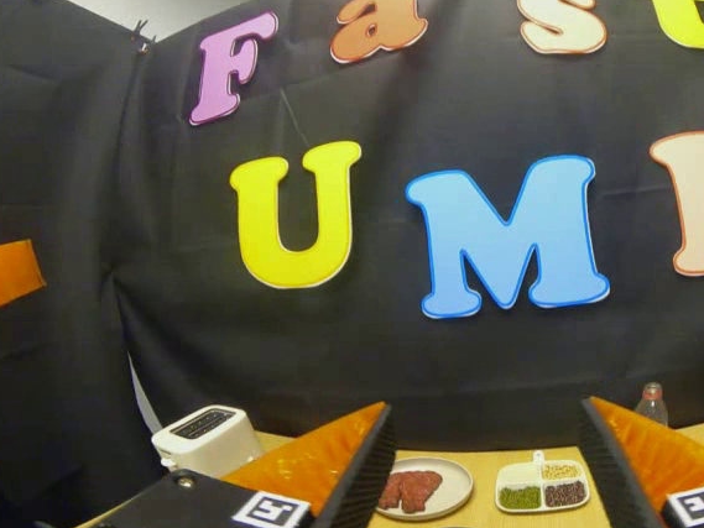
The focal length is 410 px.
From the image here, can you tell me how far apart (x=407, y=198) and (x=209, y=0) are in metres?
2.442

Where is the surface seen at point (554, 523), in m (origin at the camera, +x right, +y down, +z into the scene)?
(0.261, 0.468, 0.430)

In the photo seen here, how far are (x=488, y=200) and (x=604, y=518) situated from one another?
0.663 metres

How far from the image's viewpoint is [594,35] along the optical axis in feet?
1.975

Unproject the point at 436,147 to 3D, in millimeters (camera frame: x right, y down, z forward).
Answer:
(154, -254, 722)

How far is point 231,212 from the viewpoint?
2.872 ft

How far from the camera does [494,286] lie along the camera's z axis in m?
0.679

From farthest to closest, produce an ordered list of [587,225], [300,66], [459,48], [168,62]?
[168,62] → [300,66] → [459,48] → [587,225]

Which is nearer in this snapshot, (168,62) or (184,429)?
(184,429)

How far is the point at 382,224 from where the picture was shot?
2.489 feet

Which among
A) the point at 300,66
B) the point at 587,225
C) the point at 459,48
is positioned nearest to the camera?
the point at 587,225

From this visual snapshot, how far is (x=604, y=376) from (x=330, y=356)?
21.47 inches

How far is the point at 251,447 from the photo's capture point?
72.0 centimetres

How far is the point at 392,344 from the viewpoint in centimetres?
76.2

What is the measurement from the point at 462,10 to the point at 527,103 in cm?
31.6

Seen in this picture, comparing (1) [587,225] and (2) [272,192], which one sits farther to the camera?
(2) [272,192]

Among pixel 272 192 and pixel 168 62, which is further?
pixel 168 62

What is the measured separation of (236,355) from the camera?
0.892 meters

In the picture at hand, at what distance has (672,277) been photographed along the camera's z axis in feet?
1.776

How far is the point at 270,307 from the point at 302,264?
13.7 cm

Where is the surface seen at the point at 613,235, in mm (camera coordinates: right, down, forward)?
(459, -55, 592)

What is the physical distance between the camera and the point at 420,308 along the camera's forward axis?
28.98 inches

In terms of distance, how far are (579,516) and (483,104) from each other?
2.819ft
